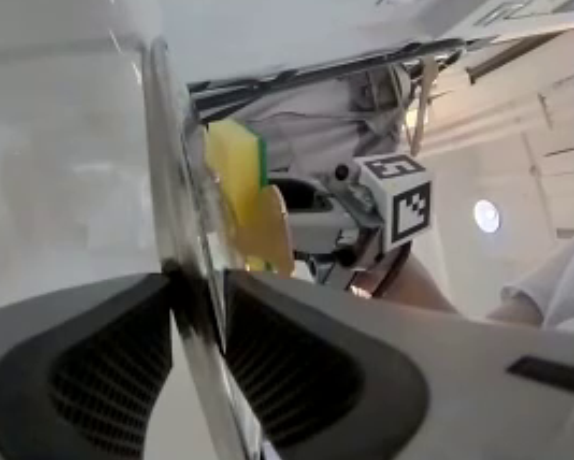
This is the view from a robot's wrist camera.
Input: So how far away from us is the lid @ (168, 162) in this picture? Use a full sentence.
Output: The lid @ (168, 162) has a depth from the camera of 4.5in.
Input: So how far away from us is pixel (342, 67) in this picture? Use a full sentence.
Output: Pixel (342, 67) has a depth from the camera of 24.3in.
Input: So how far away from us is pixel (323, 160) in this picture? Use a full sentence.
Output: Pixel (323, 160) has a depth from the camera of 34.6in.
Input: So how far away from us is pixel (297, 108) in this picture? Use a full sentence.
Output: Pixel (297, 108) has a depth from the camera of 31.4in.
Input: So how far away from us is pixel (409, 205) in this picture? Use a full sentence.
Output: Pixel (409, 205) has a depth from the camera of 12.7in.
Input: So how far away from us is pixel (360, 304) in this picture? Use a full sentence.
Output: Pixel (360, 304) has a depth from the camera of 3.7in.
